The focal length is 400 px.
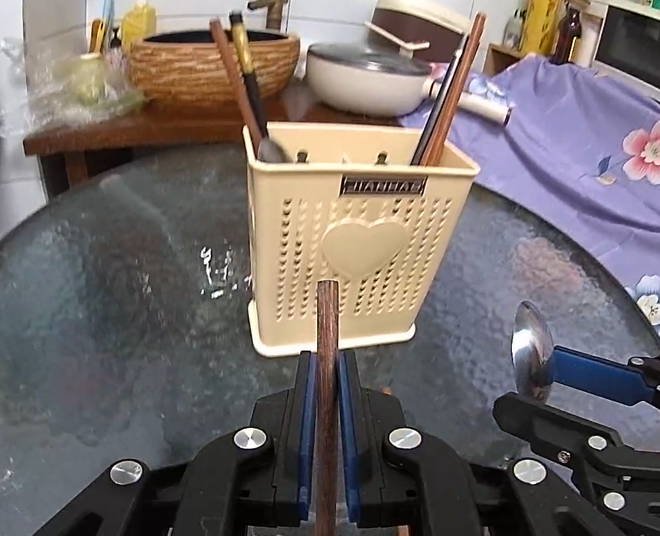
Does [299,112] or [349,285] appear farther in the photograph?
[299,112]

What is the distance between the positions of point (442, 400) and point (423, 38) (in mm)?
910

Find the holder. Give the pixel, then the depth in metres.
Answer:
[362,243], 0.249 metres

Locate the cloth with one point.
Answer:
(658, 204)

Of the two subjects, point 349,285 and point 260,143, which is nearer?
point 260,143

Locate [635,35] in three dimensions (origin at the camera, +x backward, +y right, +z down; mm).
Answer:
(-693, 808, -605)

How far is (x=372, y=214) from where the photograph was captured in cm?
23.7

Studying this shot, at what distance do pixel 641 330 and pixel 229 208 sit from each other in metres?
0.523

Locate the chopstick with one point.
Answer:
(324,445)

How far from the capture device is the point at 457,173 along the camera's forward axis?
231mm

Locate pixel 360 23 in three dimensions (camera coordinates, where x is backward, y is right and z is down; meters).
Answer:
(-1.044, 0.093, -0.730)

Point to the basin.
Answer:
[213,69]

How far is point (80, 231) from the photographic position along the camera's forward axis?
1.279 ft

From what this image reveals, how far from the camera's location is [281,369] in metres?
0.292

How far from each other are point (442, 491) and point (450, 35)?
42.72 inches

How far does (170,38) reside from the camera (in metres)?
0.825

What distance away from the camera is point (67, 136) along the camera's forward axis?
0.625m

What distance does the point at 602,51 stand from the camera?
81.3 cm

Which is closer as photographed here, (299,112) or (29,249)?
(29,249)

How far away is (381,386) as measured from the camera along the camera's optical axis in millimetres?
291

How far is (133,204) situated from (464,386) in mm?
413
